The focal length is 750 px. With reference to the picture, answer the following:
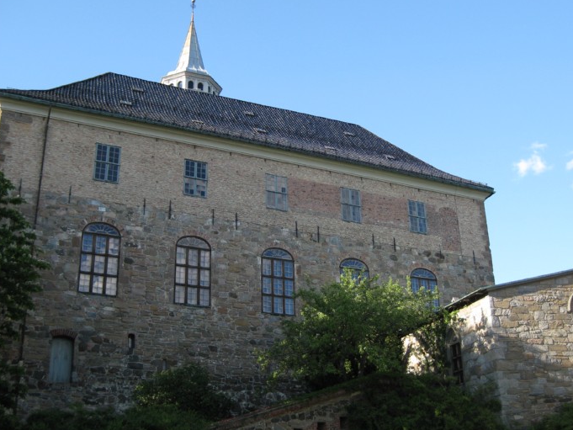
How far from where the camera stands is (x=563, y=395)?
19.7 m

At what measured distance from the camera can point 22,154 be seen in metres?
24.9

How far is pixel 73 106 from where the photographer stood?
25977 mm

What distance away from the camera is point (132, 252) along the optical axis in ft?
82.7

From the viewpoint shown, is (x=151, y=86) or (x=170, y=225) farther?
(x=151, y=86)

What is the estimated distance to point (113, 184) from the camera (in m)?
26.0

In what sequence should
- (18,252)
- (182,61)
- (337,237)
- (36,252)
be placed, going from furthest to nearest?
(182,61) → (337,237) → (36,252) → (18,252)

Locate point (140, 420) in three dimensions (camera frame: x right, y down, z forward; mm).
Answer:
(-3285, 4607, 16848)

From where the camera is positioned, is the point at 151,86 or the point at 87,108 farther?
the point at 151,86

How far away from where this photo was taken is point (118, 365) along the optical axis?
23.3 metres

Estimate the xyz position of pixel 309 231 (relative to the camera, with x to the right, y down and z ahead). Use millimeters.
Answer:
(861, 638, 28452)

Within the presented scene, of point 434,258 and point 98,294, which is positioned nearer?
point 98,294

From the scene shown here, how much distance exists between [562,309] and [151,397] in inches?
469

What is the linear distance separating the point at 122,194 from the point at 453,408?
13.3 metres

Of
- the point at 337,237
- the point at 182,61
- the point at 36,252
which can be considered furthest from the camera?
the point at 182,61

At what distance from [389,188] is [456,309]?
9.31 meters

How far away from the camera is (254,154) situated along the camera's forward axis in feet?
94.1

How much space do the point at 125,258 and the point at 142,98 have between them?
767cm

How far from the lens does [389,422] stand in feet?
62.3

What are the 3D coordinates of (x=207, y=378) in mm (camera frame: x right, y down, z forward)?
(-2402, 4959, 22798)

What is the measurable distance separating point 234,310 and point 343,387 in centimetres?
693

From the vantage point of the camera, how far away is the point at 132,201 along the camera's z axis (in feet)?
85.2

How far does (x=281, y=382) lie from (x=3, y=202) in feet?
34.9
